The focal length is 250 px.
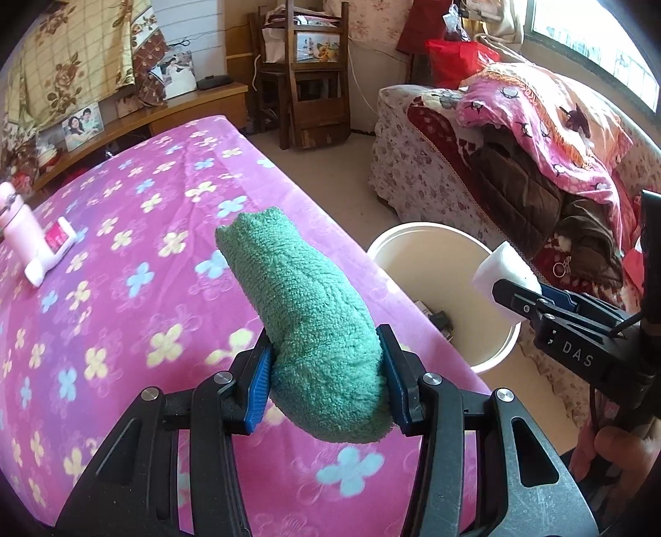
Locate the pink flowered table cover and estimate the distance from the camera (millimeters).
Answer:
(124, 331), 180 millimeters

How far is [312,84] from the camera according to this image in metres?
1.229

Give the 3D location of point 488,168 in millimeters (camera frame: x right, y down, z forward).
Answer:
(374, -237, 471)

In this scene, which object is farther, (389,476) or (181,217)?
(181,217)

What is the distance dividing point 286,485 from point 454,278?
0.460 meters

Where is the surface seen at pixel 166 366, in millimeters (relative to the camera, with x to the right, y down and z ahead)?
(-131, 79, 167)

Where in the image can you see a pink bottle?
(21,231)

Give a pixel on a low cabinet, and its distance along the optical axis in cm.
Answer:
[165,116], 90.9 cm

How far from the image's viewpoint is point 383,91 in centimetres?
70.1

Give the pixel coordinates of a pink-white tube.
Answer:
(52, 252)

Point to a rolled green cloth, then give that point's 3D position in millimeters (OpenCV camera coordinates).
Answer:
[306, 306], at (-8, 14, 96)

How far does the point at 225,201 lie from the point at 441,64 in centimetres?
95.3

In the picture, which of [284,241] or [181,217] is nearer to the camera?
[284,241]

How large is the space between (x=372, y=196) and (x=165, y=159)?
856 mm

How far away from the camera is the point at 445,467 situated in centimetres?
4.0

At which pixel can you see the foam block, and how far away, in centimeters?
(502,269), 15.5 centimeters

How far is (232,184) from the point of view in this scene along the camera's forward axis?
326mm

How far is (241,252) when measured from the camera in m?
0.112

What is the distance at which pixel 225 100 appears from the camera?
1.046m

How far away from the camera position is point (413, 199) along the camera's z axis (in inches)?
32.85

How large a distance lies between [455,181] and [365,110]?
1.045 metres

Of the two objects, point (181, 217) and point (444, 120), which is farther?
point (444, 120)

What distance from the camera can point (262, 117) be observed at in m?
1.435
